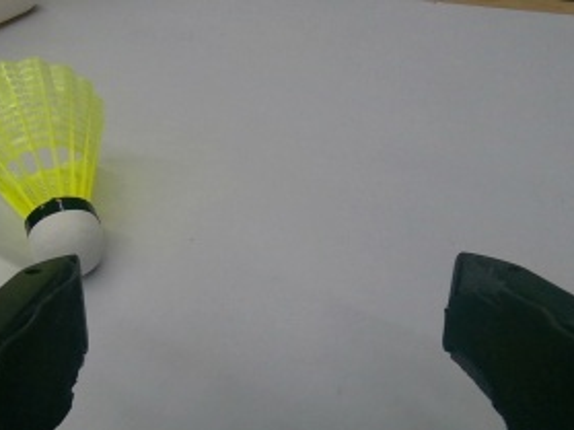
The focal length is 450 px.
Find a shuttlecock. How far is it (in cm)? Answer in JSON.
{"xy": [23, 122], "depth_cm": 16.8}
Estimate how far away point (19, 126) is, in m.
0.168
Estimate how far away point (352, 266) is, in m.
0.170
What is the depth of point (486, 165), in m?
0.207
